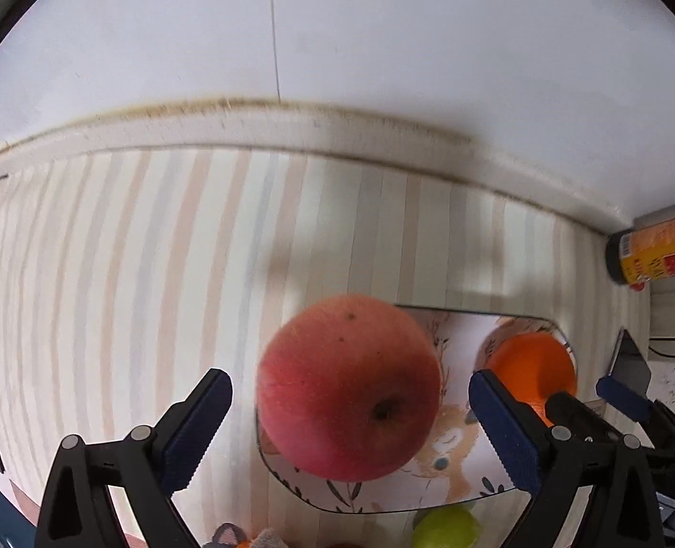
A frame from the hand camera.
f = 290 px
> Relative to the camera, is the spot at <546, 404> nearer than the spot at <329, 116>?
Yes.
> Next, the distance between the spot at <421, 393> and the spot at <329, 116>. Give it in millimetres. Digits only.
189
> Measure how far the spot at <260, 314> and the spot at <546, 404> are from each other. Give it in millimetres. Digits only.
197
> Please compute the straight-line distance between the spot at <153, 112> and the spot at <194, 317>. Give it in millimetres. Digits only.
177
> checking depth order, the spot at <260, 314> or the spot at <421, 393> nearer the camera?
spot at <421, 393>
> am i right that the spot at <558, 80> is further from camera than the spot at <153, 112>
No.
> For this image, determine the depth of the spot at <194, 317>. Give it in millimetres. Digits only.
200
